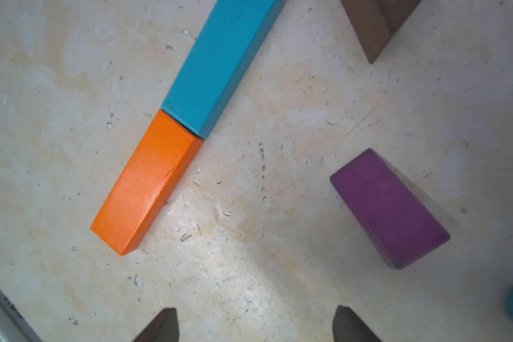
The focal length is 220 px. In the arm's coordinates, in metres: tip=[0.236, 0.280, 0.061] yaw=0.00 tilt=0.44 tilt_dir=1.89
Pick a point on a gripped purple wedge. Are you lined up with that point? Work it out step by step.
Gripped purple wedge: at (404, 230)
Where the gripper would land: (270, 266)
Error right in the picture ~ 0.071 m
Error up in the picture ~ 0.029 m
Picture right, in the arm's axes = (cos(yaw), sin(yaw)) = (cos(0.00), sin(0.00)) = (1.000, 0.000)
Picture up, in the arm's axes = (-sin(yaw), cos(yaw)) = (0.000, 1.000)
Move = error right * picture right + error up * picture up = 0.071 * (1.000, 0.000) + 0.029 * (0.000, 1.000) = (0.071, 0.029) m
Target = tip + move = (0.236, 0.280) + (0.071, 0.029) = (0.307, 0.309) m
Length of the move = sqrt(0.071**2 + 0.029**2) = 0.077 m
Lined up (within 0.02 m)? 0.077 >= 0.02, so no
